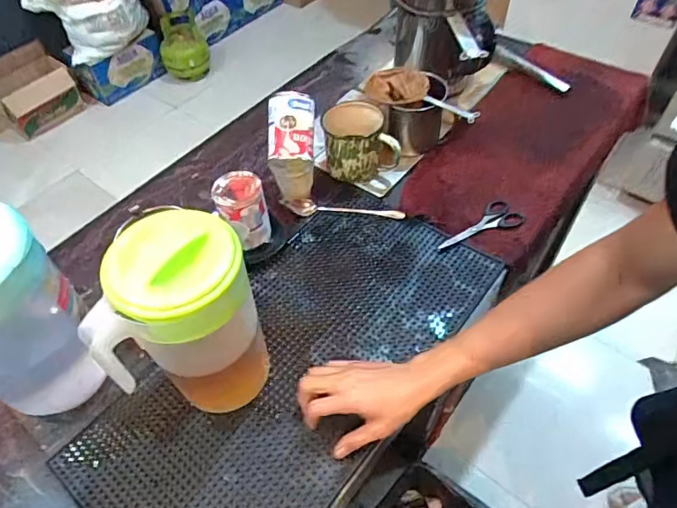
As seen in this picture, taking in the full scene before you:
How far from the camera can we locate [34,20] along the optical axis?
2.097 meters

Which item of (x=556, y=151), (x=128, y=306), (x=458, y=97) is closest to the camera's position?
(x=128, y=306)

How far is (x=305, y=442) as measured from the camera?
1.871 feet

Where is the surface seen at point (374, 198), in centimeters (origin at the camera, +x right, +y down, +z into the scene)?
(6.2, -9.5, 82.0)

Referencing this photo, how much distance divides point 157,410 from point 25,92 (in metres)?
2.284

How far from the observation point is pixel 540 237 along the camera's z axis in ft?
2.570

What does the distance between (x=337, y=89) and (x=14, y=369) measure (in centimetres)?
79.4

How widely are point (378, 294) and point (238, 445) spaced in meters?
0.284

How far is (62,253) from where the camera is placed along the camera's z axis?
75.3cm

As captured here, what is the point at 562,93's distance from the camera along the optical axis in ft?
3.230

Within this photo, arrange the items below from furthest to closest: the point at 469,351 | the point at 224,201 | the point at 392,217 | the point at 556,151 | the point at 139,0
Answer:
the point at 139,0 > the point at 556,151 > the point at 392,217 > the point at 224,201 > the point at 469,351

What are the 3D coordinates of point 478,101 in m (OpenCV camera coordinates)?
(0.294, -0.321, 1.021)

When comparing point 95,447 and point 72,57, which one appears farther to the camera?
point 72,57

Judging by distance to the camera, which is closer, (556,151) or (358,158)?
(358,158)

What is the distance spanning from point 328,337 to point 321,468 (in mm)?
172

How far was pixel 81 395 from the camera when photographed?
60.6 centimetres

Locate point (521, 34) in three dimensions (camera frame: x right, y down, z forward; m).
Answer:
(0.694, -0.834, 1.852)

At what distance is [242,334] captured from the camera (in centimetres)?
51.3

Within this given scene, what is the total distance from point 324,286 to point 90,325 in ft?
1.185

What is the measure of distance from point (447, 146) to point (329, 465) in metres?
0.598

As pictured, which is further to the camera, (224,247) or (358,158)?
(358,158)

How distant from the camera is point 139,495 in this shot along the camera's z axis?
0.542 metres

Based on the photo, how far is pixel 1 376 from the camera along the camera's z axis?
529 millimetres
